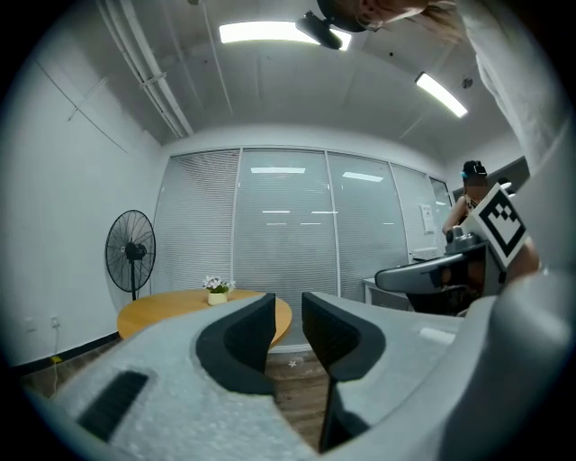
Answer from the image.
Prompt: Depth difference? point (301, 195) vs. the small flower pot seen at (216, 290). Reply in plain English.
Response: Around 0.75 m deeper.

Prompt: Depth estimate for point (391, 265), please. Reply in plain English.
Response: Close to 1.48 m.

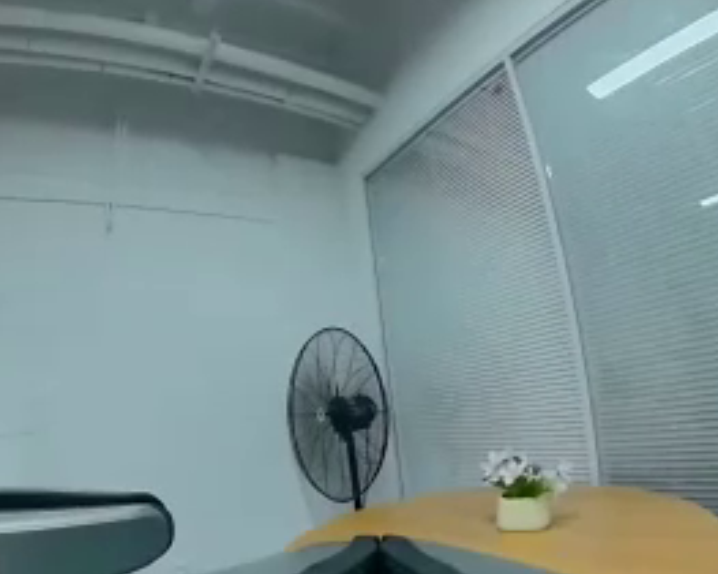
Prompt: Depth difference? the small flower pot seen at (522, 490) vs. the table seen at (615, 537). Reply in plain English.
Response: Around 0.17 m deeper.

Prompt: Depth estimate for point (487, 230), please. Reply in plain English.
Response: Close to 1.64 m.

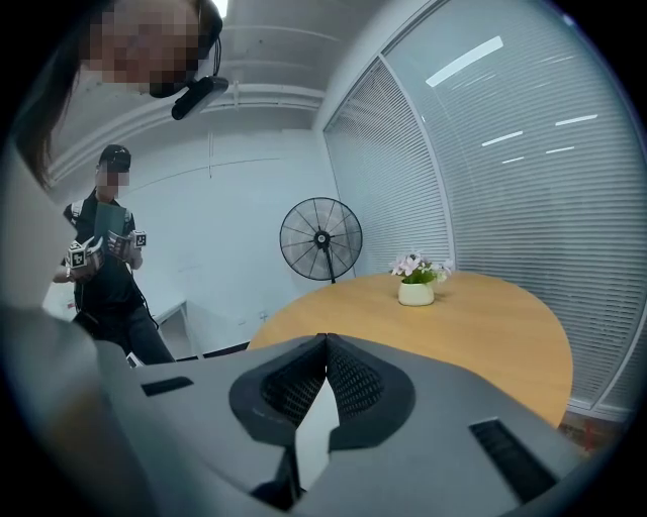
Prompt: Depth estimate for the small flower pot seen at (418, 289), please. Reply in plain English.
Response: Close to 0.45 m.

